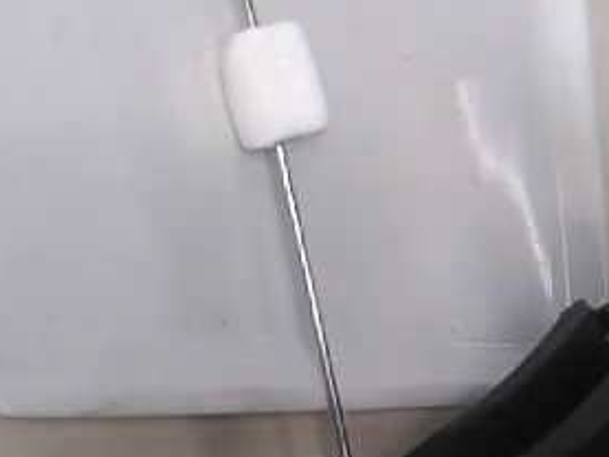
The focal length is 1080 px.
Of the white tray at (14, 244) and the metal skewer at (324, 357), which sits deeper in the scene? Answer in a sentence. -> The farther one is the metal skewer.
What is the distance between the camera and point (361, 427)? Answer in a sentence. -> The camera is 28 cm from point (361, 427).
point (451, 392) vs point (563, 429), which is further away
Tell me briefly. -> Point (451, 392), by depth.
Which lies at a shorter distance from the camera: point (201, 84) or point (467, 392)? Answer in a sentence. -> Point (201, 84) is in front.
Is the separation between point (115, 165) and the camera under 10 cm? (yes/no) -> no
Need depth of point (284, 77) from the camera. Tell me briefly. -> Roughly 27 cm from the viewpoint.
Point (201, 84) from the metal skewer at (324, 357), distance? Tell me briefly. -> ~7 cm
